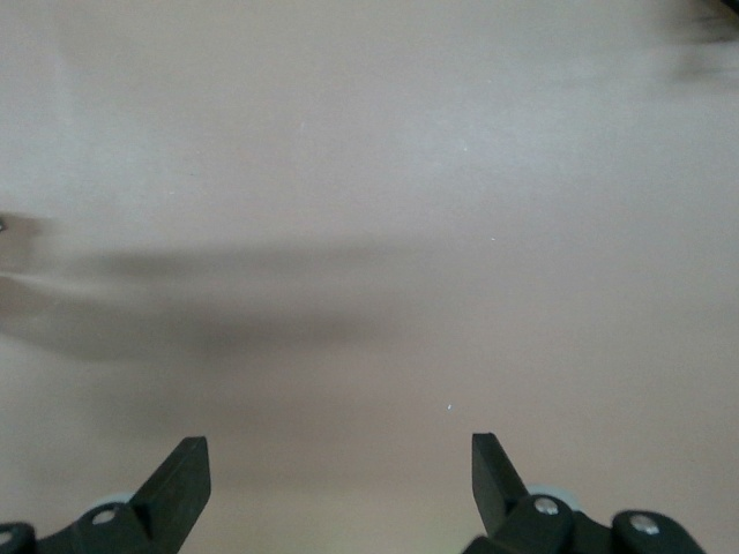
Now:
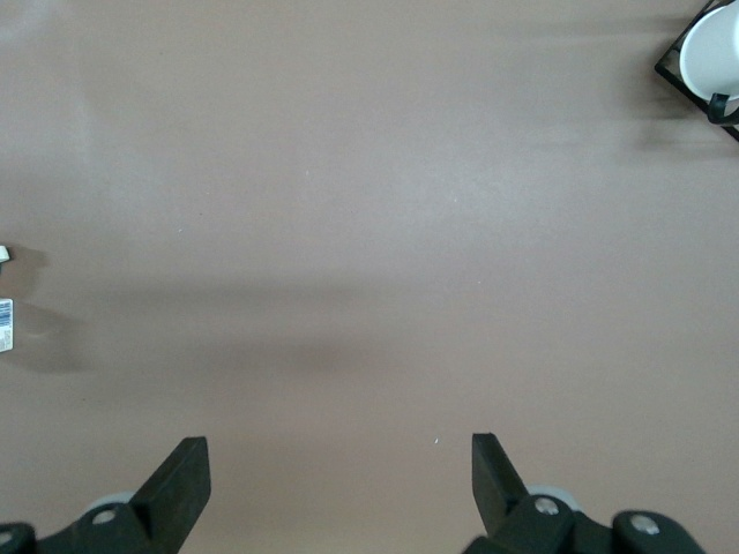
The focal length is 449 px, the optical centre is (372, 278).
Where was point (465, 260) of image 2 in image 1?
[478, 214]
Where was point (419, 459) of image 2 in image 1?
[432, 427]
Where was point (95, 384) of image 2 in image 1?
[97, 356]
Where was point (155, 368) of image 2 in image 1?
[155, 338]
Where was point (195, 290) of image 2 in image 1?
[191, 256]
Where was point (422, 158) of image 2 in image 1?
[427, 103]
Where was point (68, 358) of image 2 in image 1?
[68, 330]
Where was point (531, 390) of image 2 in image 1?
[551, 354]
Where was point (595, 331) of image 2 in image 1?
[621, 289]
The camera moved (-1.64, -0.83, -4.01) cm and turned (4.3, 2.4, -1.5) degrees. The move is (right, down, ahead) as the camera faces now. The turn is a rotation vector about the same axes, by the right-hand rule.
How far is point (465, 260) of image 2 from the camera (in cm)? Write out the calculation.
Match in image 1: (478, 214)
Lens distortion: small
Corrected for the turn = (478, 214) rotated by (-4.3, -2.4, 1.5) degrees = (459, 251)
Disparity in y = 251 - 260 = -9 px, too small to triangulate
Depth ≈ 57.0 cm
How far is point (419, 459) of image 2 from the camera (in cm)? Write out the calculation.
Match in image 1: (432, 427)
Lens distortion: small
Corrected for the turn = (432, 427) rotated by (-4.3, -2.4, 1.5) degrees = (410, 466)
Disparity in x = 410 - 419 = -9 px, too small to triangulate
Depth ≈ 60.4 cm
